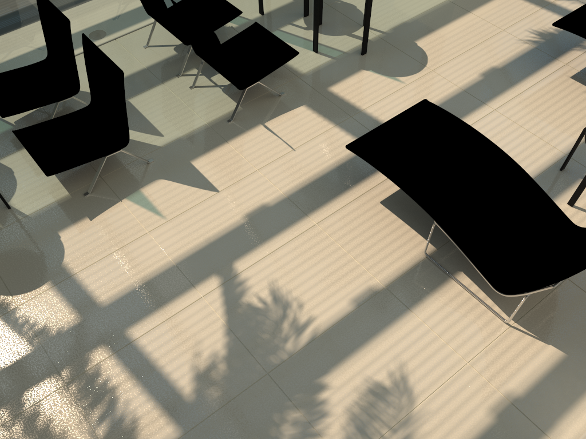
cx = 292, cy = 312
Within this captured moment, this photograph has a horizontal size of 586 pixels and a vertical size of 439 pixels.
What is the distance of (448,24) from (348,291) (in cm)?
381

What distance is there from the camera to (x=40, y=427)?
330 cm

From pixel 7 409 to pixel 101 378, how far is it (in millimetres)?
631

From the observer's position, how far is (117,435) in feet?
10.7

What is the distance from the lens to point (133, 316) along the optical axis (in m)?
3.73

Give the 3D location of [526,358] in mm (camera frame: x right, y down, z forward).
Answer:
(1632, 326, 3493)

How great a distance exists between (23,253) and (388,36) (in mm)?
4393

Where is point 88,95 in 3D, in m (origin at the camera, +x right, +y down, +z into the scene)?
(-2.08, -2.20, 5.08)

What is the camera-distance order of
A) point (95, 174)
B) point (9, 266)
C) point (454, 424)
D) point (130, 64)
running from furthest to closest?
point (130, 64) → point (95, 174) → point (9, 266) → point (454, 424)

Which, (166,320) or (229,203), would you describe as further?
(229,203)

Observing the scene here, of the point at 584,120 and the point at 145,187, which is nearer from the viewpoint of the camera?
the point at 145,187

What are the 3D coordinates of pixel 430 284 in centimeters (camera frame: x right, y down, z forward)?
(106, -21, 382)

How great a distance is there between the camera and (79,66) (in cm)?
533

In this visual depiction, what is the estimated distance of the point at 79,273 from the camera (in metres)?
3.94

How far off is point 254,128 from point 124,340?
2.44m

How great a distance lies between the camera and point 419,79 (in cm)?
512

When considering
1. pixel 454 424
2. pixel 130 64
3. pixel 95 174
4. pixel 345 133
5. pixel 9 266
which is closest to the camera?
pixel 454 424

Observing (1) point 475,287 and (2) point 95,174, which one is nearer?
(1) point 475,287

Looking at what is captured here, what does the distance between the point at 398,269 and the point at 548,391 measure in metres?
1.37

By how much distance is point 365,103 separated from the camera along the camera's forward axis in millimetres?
4936

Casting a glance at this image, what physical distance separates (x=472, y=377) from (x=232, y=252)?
204cm

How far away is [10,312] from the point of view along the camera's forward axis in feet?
12.4

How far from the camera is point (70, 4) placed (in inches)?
199
